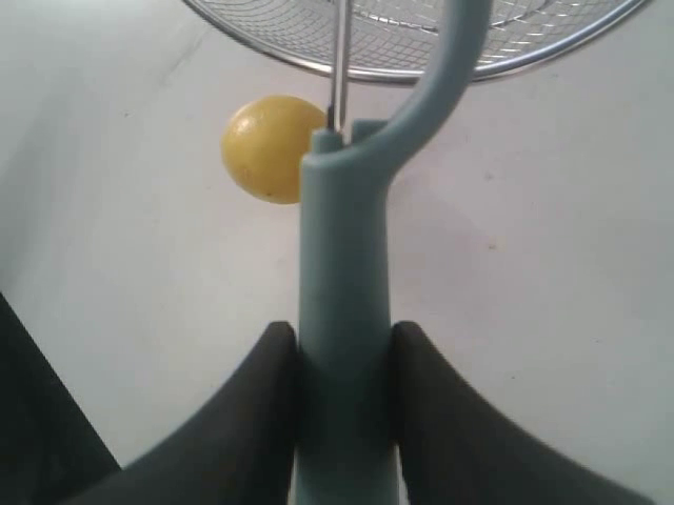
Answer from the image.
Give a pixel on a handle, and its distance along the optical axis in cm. (x=345, y=315), 10.4 centimetres
